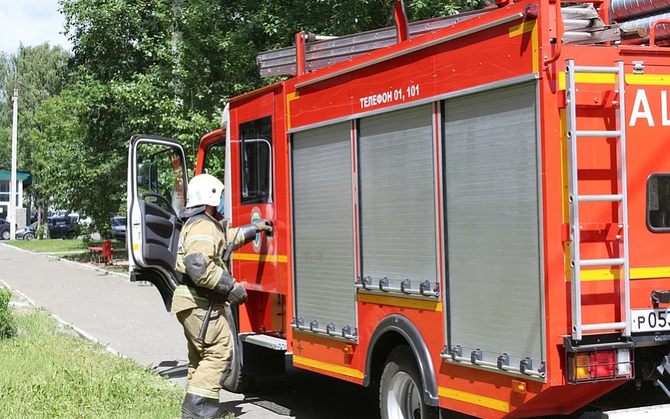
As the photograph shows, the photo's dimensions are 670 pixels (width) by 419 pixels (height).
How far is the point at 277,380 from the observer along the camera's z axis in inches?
374

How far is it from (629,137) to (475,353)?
157 centimetres

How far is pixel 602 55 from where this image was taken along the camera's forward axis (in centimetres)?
463

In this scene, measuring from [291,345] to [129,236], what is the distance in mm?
2437

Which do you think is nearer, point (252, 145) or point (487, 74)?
point (487, 74)

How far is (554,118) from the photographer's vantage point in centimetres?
450

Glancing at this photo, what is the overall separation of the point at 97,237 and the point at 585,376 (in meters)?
54.4

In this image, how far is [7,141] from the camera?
6738cm

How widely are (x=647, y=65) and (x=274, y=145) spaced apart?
148 inches

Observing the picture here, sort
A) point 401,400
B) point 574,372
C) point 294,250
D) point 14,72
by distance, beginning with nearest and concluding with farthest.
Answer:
point 574,372
point 401,400
point 294,250
point 14,72

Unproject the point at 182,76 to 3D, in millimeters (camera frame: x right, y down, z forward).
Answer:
(-3119, -2730, 16641)

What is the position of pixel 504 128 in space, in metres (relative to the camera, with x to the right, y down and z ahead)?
(1.00, -0.48, 4.82)

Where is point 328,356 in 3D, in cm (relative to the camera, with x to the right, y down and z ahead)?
(-5, 122, 673)

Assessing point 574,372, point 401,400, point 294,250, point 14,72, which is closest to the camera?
point 574,372

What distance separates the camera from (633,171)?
4676 millimetres

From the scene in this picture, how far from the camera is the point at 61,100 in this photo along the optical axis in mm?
34062

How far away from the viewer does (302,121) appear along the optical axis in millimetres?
7121

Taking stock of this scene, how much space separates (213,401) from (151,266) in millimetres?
2664

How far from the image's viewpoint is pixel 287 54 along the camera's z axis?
313 inches

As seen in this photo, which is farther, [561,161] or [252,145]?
[252,145]

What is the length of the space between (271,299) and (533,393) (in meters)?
3.93

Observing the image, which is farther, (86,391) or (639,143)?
(86,391)

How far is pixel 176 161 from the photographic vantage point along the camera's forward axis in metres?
9.60
